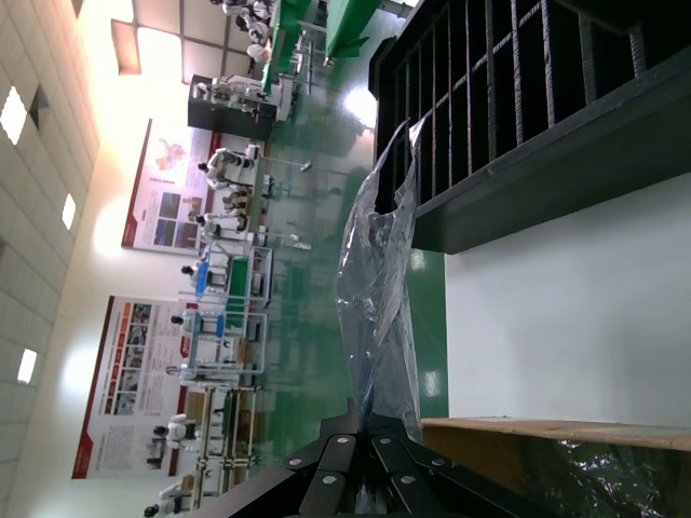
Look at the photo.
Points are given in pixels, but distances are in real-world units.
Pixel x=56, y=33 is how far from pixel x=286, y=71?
~3.14 meters.

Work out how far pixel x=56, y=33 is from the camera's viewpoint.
~5.72 meters.

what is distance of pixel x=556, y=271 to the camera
~0.49 meters.

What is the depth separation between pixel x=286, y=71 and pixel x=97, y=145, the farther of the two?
~1.49 meters.

